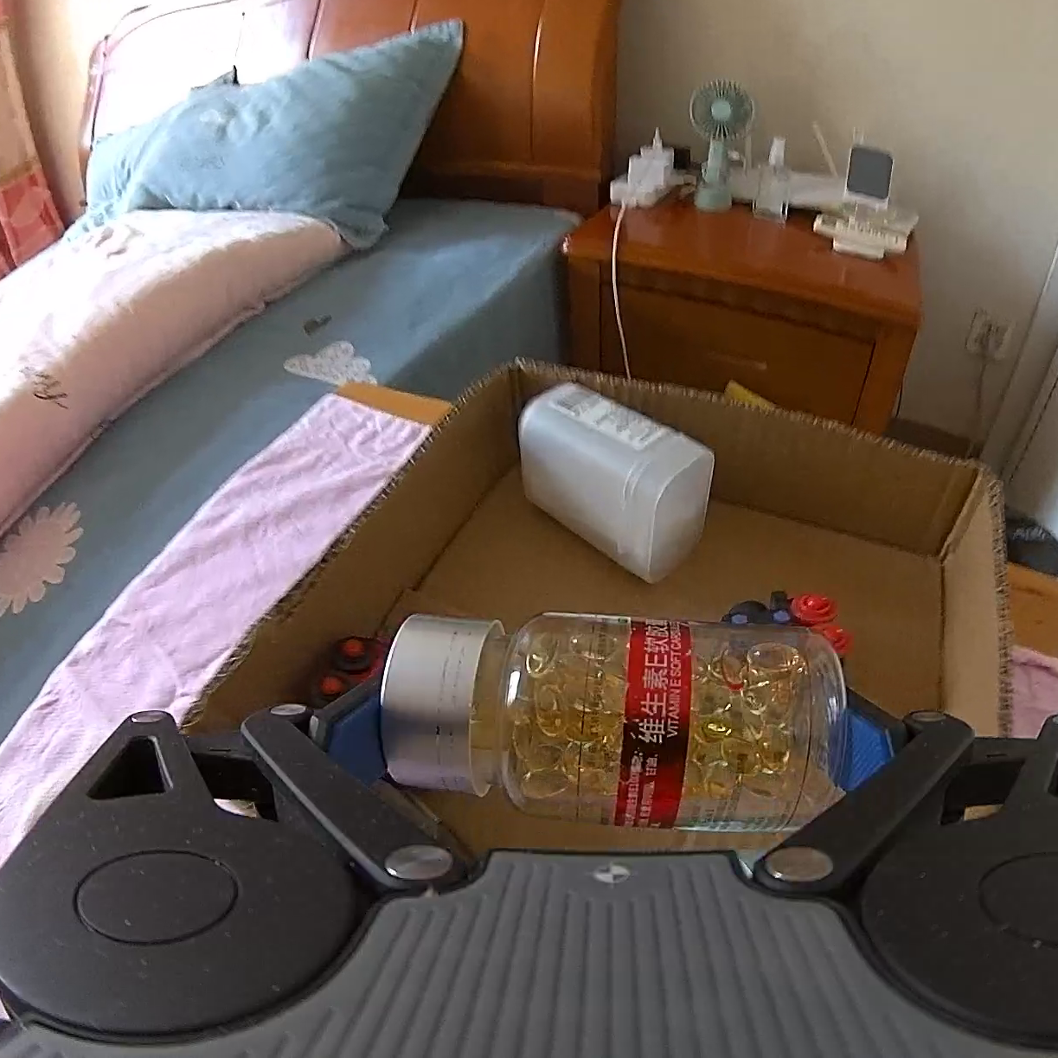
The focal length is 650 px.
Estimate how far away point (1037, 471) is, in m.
0.977
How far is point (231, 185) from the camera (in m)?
0.790
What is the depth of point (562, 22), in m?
0.750
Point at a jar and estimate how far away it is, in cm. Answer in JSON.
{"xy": [596, 720], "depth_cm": 10.1}
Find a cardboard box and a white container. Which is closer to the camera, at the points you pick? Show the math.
Cardboard box: pixel (889, 529), depth ~ 30.7 cm
White container: pixel (605, 470), depth ~ 27.1 cm
Depths: 27.1 < 30.7
Closer: white container
